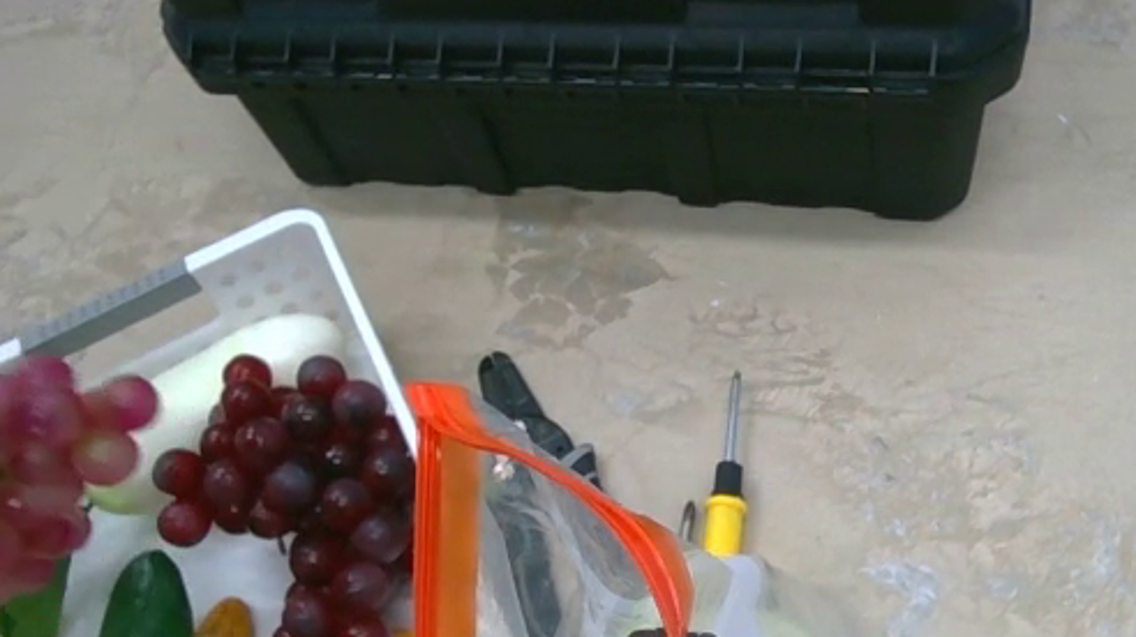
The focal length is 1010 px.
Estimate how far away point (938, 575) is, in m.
0.41
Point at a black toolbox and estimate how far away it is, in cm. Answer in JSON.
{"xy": [705, 21], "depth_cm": 42.6}
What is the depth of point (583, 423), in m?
0.48
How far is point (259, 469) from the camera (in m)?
0.40
